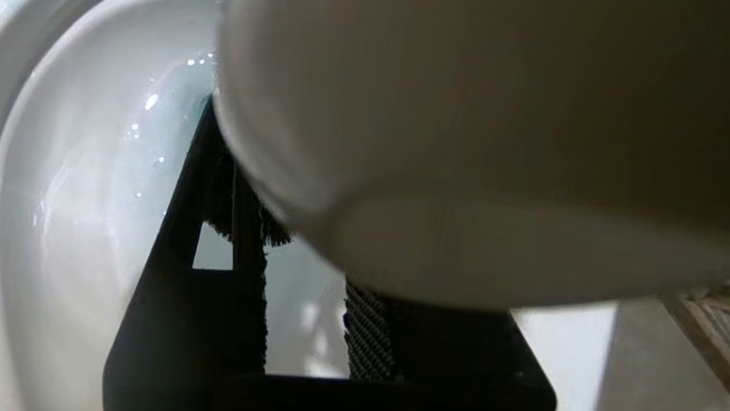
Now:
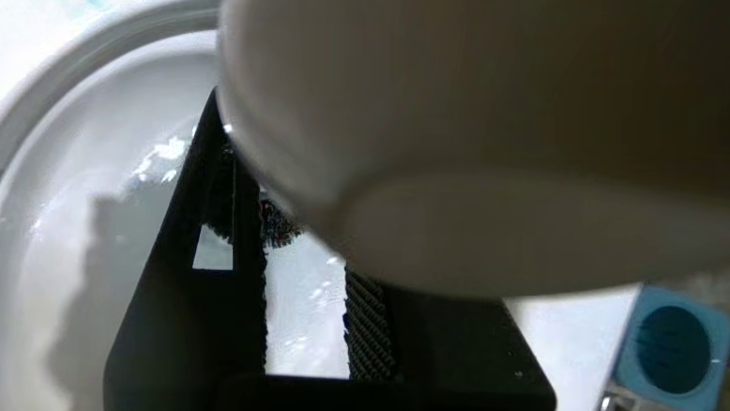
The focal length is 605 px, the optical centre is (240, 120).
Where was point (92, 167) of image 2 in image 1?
[87, 137]
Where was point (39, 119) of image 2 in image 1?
[9, 103]
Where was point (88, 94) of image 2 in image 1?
[52, 68]
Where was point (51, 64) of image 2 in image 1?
out of view
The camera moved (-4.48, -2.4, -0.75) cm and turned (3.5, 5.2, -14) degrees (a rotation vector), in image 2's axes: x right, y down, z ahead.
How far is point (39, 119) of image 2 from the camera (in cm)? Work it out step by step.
Same point in image 1: (9, 103)
Lens distortion: small
Corrected for the turn = (9, 103) rotated by (-3.5, -5.2, 14) degrees = (-48, 75)
Disparity in x = -48 − 39 = -87 px
Pixels from centre = -48 − 240 = -288 px
Depth = (focal length × move right − pixels from centre × move ahead) / disparity = (605 × (-4.48) − (-288) × (-0.75)) / (-87) = (-2710.4 − 216) / (-87) = -2926.4 / (-87) = 33.6 cm
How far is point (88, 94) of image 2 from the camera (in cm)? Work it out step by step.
Same point in image 1: (52, 68)
Lens distortion: small
Corrected for the turn = (52, 68) rotated by (-3.5, -5.2, 14) degrees = (6, 52)
Disparity in x = 6 − 88 = -82 px
Pixels from centre = 6 − 240 = -234 px
Depth = (focal length × move right − pixels from centre × move ahead) / disparity = (605 × (-4.48) − (-234) × (-0.75)) / (-82) = (-2710.4 − 175.5) / (-82) = -2885.9 / (-82) = 35.2 cm
